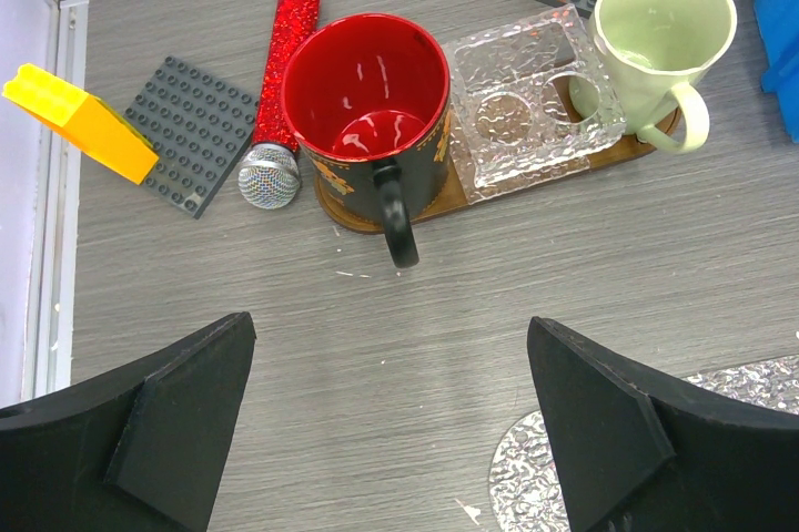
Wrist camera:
Input: How much do the fingers need to go left or right to get in line with the pale green mug at (660, 39)? (Unit: centimetres) Count right as positive.
Output: 20.7
Input: how far till the fingertips are even with the glittery microphone
(Unit: centimetres)
Output: 22.0
Input: Give the along-axis distance from the fingertip plane to the pale green mug at (660, 39). (Unit: centimetres)
Output: 28.7
Input: How much lateral travel brings the tool tip in line with the brown tray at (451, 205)? (Unit: centimetres) Positive means right.
Output: 4.7
Input: What is the fingertip distance to the red mug at (366, 80)? (Unit: centimetres)
Output: 25.9
Input: side-to-side offset of the glittery microphone from fingertips
(Unit: centimetres) Positive means right.
Output: -10.0
